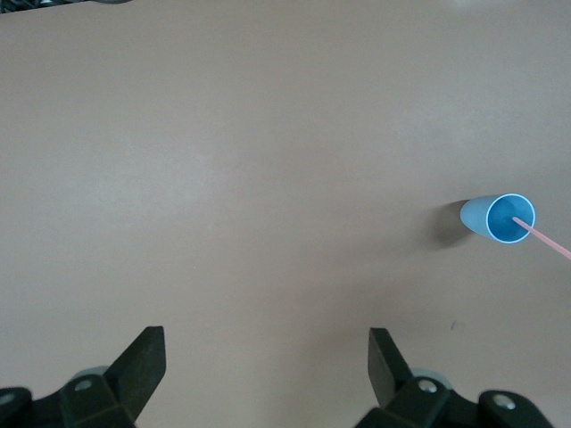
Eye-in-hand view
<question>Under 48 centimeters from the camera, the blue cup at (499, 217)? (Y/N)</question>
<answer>N</answer>
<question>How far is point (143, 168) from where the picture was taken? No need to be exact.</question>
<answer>About 62 centimeters</answer>
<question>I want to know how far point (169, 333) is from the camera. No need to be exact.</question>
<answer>About 65 centimeters</answer>
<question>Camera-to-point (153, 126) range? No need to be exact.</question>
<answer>About 61 centimeters</answer>
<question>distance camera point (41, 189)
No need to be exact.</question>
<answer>About 61 centimeters</answer>
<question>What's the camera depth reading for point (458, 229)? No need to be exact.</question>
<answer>About 64 centimeters</answer>
